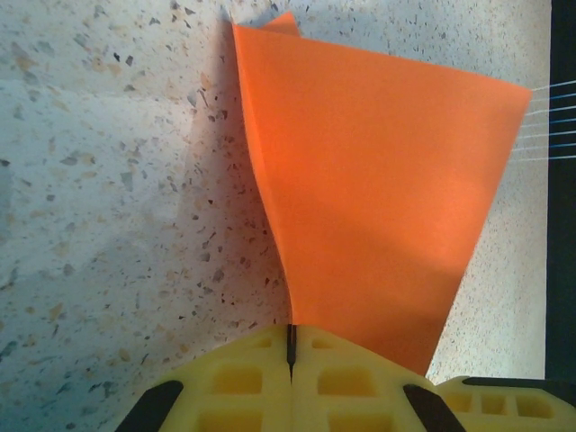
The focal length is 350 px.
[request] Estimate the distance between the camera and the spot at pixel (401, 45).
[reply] It's about 0.17 meters away.
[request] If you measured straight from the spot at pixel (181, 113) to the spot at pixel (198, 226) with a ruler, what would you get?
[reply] Around 0.03 meters, point to point.
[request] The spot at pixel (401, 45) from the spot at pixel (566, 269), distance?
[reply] Roughly 0.54 meters in a straight line.
